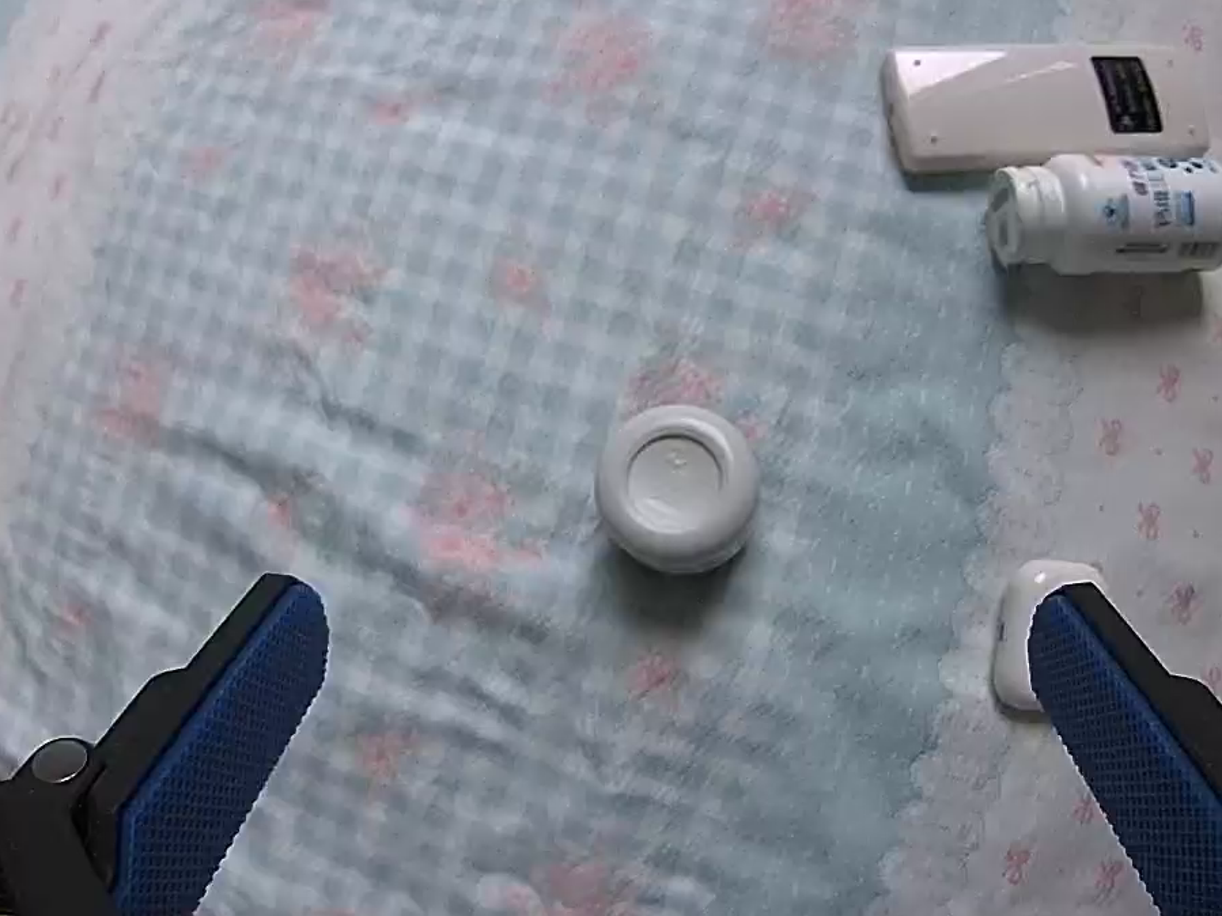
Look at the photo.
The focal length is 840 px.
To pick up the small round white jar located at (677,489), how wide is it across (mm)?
Around 52 millimetres across.
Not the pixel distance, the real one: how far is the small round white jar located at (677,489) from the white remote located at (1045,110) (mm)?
Looks like 221 millimetres.
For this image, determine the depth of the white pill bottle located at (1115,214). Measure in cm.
That's 28.7 centimetres.
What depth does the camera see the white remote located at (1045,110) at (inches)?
I'd estimate 12.8 inches.
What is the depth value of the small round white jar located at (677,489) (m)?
0.270 metres, roughly.
